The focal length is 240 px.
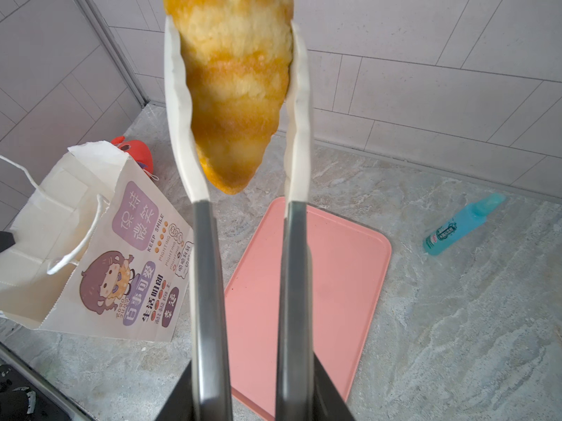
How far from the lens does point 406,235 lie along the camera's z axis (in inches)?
20.54

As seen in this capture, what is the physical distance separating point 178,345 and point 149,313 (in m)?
0.113

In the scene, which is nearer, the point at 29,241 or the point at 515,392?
the point at 29,241

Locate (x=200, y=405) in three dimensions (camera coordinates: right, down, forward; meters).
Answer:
(-0.021, 0.047, 0.056)

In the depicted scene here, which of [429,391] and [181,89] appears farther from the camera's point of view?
[429,391]

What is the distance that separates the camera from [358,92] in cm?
54.1

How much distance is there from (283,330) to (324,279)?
17.06 inches

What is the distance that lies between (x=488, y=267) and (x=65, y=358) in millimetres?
851

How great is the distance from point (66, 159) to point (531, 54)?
2.257 ft

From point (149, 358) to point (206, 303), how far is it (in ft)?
1.623

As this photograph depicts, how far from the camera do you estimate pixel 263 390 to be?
0.392 metres

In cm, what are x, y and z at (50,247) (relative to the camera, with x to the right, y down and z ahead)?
(-32.7, 4.9, 29.8)

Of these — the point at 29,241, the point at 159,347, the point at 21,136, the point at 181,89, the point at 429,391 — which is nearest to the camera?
the point at 181,89

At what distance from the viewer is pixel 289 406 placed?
0.060 m

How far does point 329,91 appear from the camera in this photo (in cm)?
56.1

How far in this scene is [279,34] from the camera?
0.312 feet

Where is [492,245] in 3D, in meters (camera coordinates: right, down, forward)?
(0.405, 0.066, 0.507)

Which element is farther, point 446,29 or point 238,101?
point 446,29

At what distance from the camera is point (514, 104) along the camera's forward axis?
46.6 cm

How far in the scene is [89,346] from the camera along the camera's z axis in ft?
1.415

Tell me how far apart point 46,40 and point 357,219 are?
82.7cm

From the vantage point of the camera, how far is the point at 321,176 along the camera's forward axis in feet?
1.961

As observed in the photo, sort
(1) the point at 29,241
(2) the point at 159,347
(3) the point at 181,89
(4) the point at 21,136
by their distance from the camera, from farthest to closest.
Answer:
(4) the point at 21,136 > (2) the point at 159,347 > (1) the point at 29,241 > (3) the point at 181,89
